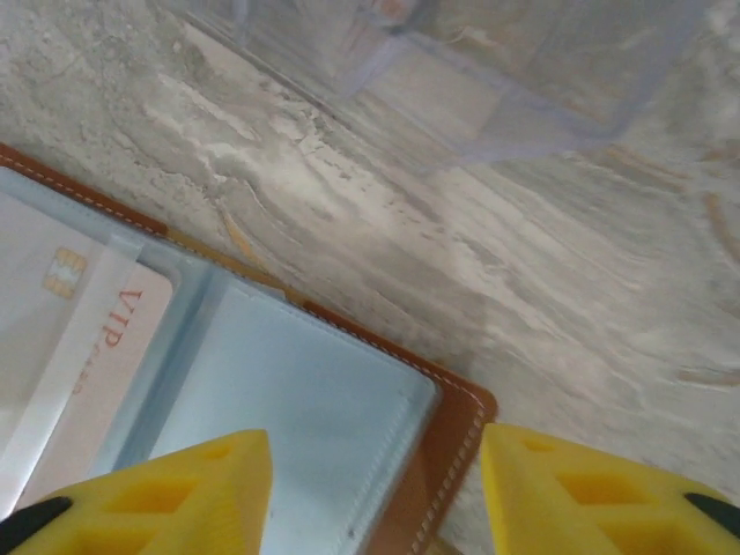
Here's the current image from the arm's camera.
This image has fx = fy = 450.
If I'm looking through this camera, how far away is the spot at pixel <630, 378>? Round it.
It's roughly 0.12 m from the lens.
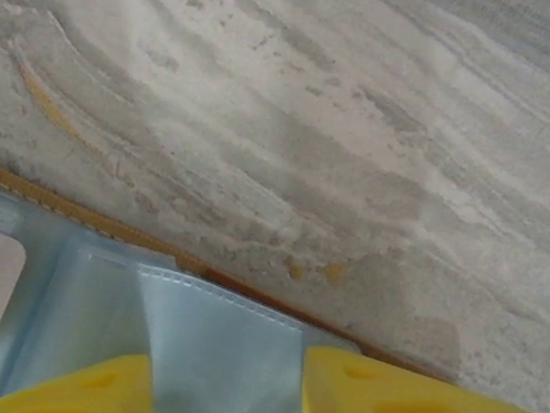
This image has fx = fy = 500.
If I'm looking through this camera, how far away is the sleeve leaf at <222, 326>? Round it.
It's roughly 0.09 m from the lens.
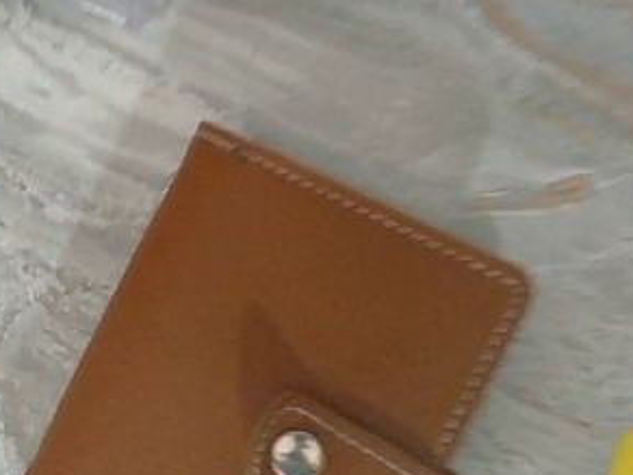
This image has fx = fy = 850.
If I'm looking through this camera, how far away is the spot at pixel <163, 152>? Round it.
It's roughly 0.20 m from the lens.
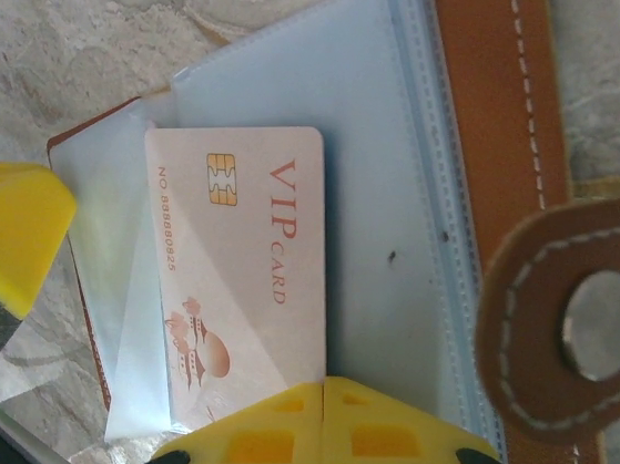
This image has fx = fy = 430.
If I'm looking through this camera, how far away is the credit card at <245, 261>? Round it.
It's roughly 0.10 m from the lens.
